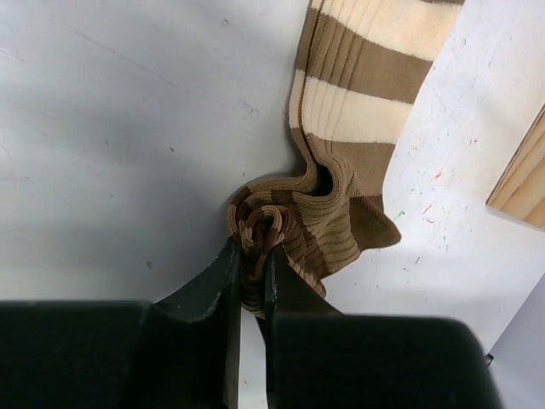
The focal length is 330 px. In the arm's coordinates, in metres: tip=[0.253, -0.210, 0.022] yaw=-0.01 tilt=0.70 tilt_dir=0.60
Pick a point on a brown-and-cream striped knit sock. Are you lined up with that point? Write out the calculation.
Brown-and-cream striped knit sock: at (368, 51)
Where the gripper would land, going straight down: (258, 246)
Offset right in the image ≈ 0.062 m
Offset up in the image ≈ 0.078 m
Image right, in the arm's axes = (cos(yaw), sin(yaw)) = (cos(-0.01), sin(-0.01)) = (1.000, -0.010)
Image up, in the arm's axes = (-sin(yaw), cos(yaw)) = (0.010, 1.000)
Move = offset right · image right + offset up · image up = 0.062 · (1.000, -0.010) + 0.078 · (0.010, 1.000) = (0.063, 0.077) m
Target = tip + move = (0.253, -0.210) + (0.063, 0.077) = (0.316, -0.133) m
Distance to move = √(0.063² + 0.077²) = 0.099 m
Lined up (within 0.02 m)? 0.099 ≥ 0.02, so no
